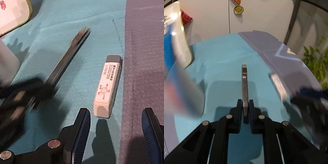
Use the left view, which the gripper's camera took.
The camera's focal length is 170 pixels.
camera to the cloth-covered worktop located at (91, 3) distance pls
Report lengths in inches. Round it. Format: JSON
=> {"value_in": 10}
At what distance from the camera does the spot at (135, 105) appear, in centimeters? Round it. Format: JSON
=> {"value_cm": 14}
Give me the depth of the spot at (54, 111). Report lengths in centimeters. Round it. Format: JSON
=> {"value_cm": 18}
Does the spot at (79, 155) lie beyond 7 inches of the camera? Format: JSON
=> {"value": false}
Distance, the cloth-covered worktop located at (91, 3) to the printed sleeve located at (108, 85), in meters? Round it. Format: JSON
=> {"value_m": 0.17}
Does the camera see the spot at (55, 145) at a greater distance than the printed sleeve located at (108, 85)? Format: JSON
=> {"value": false}
